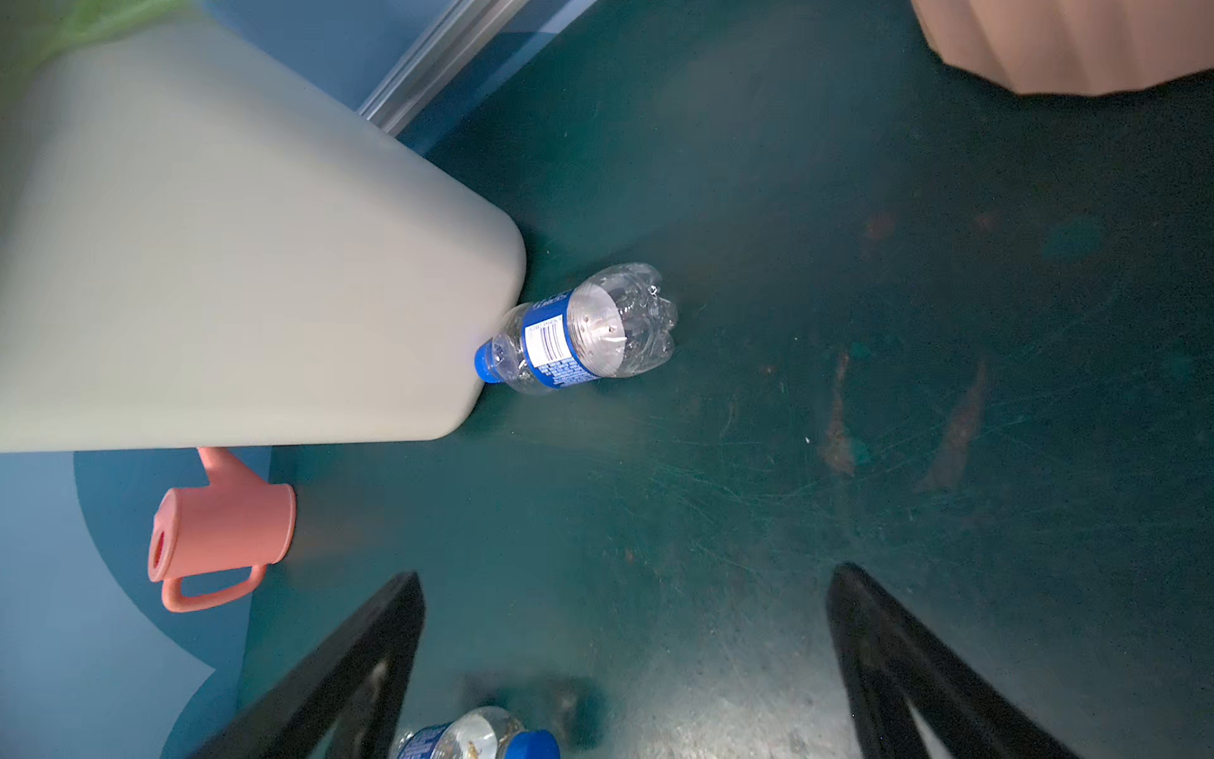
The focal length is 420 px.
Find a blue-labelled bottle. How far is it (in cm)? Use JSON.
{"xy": [596, 333], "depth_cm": 23.8}
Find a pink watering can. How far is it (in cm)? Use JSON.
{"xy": [225, 525], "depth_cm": 49.7}
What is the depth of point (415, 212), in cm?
27.0
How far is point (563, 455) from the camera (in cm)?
30.8
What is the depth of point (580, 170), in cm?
35.7
